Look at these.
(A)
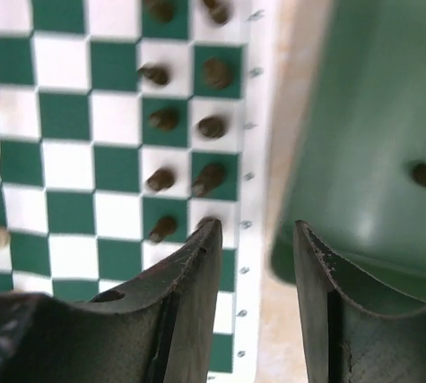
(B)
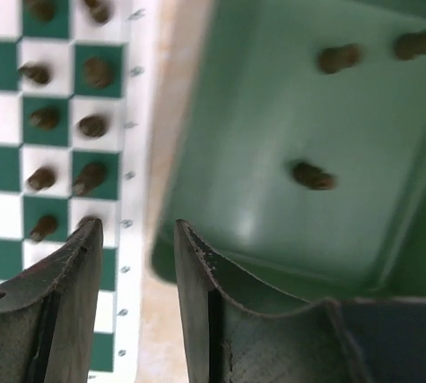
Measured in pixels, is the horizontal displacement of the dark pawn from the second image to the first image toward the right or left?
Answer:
Right.
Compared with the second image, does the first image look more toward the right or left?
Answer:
Left.
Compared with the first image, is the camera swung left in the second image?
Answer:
No.
